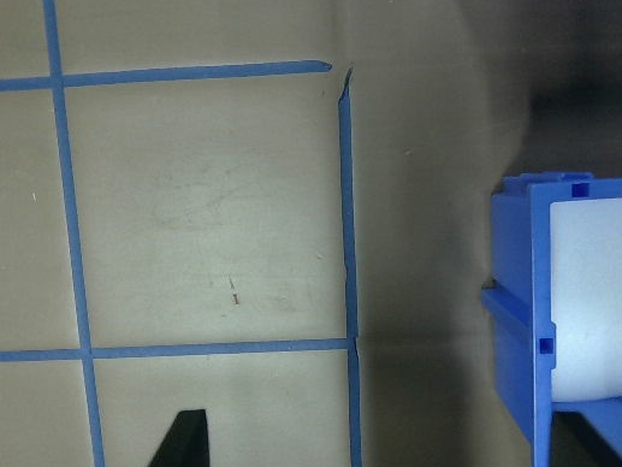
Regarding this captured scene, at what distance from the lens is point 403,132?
1.526 feet

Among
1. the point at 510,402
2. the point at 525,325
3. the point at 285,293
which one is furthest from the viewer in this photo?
the point at 285,293

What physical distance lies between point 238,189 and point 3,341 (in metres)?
0.257

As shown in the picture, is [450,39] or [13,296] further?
[13,296]

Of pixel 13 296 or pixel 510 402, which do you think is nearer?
pixel 510 402

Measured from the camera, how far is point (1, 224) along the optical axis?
49.3 cm

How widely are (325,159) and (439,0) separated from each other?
0.157 metres

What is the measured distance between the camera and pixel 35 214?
0.490 metres

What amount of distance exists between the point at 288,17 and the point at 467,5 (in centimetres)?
14.5

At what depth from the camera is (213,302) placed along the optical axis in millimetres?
492

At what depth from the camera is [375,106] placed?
0.463m

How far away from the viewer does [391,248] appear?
0.478m

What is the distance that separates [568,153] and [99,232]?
40.5 cm

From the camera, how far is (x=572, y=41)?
0.449 meters

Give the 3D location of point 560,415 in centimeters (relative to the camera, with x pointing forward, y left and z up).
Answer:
(13.2, -6.0, -4.4)

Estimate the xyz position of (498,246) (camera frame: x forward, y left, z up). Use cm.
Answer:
(44.8, -15.2, -1.0)

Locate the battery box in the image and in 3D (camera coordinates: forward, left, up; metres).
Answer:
(534, 353), at (0.344, -0.140, -0.075)

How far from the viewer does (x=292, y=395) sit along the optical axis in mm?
499
